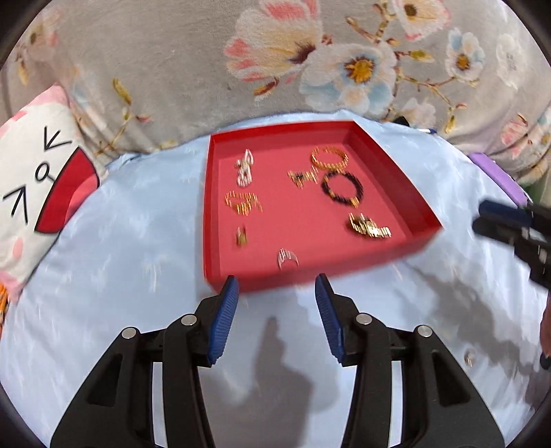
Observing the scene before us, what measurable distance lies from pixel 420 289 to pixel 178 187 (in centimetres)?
34.9

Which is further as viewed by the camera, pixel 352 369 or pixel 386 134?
pixel 386 134

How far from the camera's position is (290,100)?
14.99 inches

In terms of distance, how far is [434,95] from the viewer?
341mm

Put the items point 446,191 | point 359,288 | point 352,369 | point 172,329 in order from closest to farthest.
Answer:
point 172,329, point 352,369, point 359,288, point 446,191

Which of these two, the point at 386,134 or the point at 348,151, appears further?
the point at 386,134

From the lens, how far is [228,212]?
258 millimetres

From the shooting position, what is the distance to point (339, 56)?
0.30 metres

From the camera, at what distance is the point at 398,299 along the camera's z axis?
0.18 meters

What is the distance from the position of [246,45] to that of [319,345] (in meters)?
0.43

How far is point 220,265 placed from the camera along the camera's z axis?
21.1cm

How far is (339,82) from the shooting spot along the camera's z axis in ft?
1.14

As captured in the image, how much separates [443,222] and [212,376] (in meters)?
0.34

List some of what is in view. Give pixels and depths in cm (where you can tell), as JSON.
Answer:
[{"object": "pale blue cloth", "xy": [121, 248], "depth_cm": 22.9}, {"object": "dark clover", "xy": [303, 176], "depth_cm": 29.6}, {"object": "cat-face pillow", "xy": [38, 165]}, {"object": "silver ring", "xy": [289, 256]}, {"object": "red tray", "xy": [386, 162], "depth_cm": 25.9}, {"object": "pearl strand", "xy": [245, 167]}]

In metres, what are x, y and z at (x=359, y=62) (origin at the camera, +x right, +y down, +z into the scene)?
(0.165, -0.316, 0.304)

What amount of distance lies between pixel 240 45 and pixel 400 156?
352 mm

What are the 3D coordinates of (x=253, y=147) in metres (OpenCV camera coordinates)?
(-0.036, -0.124, 0.329)

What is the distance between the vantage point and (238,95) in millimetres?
355
